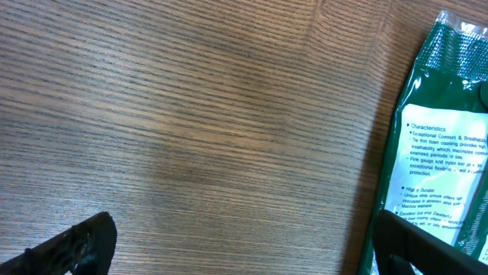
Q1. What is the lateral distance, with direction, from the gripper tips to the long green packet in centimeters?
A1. Right: 10.8 centimetres

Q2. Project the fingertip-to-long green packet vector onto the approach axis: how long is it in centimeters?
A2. 4.3 centimetres

